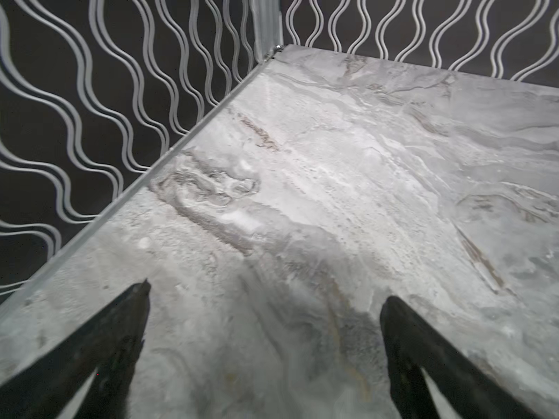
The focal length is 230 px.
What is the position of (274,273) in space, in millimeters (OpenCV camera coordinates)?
(-5, 45, 179)

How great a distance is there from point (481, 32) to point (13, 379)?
518 millimetres

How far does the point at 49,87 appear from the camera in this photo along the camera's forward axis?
0.615ft

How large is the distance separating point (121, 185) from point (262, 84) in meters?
0.239

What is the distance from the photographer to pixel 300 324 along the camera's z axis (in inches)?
6.25

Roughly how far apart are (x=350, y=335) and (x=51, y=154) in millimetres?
285

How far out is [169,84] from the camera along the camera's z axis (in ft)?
0.966

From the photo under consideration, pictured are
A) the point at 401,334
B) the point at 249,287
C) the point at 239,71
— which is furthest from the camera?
the point at 239,71

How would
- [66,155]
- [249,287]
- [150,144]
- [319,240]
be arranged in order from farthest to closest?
[150,144] → [66,155] → [319,240] → [249,287]

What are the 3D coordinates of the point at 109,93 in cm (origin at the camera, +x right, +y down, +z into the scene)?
(-17.7, -11.3, 23.3)

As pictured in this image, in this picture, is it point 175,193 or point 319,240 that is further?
point 175,193

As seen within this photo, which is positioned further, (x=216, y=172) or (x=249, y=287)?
(x=216, y=172)

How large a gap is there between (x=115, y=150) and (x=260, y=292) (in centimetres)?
22.4

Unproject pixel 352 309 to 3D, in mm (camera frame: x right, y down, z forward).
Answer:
(49, 62, 163)

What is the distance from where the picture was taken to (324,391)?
0.456 feet

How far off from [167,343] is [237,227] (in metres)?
0.090

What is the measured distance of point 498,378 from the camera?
5.53 inches

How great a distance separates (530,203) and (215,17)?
424 millimetres

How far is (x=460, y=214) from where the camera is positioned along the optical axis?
7.95 inches

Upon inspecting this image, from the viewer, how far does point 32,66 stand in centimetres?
17.4

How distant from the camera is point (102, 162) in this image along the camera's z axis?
9.73 inches

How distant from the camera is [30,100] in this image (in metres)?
0.180

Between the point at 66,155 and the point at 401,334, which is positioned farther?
the point at 66,155
